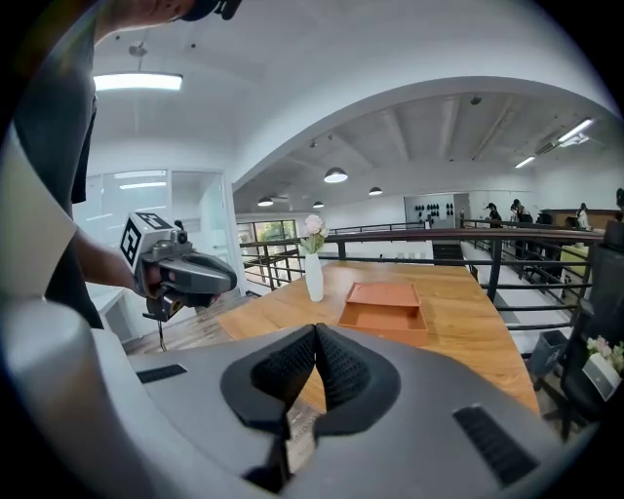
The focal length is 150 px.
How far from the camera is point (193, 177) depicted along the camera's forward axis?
215.4 centimetres

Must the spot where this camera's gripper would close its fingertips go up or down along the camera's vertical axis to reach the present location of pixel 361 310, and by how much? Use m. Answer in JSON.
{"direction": "down", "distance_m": 0.158}

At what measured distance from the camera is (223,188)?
2.459 meters

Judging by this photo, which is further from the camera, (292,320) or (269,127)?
(269,127)

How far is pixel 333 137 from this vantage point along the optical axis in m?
3.279

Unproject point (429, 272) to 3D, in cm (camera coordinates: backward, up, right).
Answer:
(-76.6, -12.3, 70.7)

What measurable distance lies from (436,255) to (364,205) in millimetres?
3345

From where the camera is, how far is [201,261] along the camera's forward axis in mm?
199

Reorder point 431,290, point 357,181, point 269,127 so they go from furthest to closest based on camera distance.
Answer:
point 357,181
point 269,127
point 431,290

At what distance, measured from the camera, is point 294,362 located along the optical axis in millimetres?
75

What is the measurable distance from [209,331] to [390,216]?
6490 millimetres

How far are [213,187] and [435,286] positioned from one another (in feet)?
12.309

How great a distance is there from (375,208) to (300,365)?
6334mm

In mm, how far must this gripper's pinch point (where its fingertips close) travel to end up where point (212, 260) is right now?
181

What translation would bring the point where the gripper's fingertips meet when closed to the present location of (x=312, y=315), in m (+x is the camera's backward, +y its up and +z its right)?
(-0.446, -0.195, 0.000)

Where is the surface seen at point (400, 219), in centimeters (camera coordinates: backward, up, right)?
(-542.0, 132.7, 349.1)

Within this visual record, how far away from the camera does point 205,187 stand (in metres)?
2.638

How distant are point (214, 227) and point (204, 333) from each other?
2.229 metres

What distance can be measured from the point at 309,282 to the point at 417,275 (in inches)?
25.43

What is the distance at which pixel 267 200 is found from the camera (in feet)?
16.675

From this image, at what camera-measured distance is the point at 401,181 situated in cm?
489.7

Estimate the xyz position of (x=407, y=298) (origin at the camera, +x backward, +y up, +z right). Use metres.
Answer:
(-0.435, -0.156, 0.311)

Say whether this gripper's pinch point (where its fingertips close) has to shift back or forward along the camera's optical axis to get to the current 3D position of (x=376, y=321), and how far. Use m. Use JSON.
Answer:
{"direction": "forward", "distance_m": 0.347}

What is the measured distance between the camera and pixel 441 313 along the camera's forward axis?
414mm

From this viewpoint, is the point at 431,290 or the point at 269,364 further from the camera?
the point at 431,290

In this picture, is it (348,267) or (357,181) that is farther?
(357,181)

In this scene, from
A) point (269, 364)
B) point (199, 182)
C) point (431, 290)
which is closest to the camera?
point (269, 364)
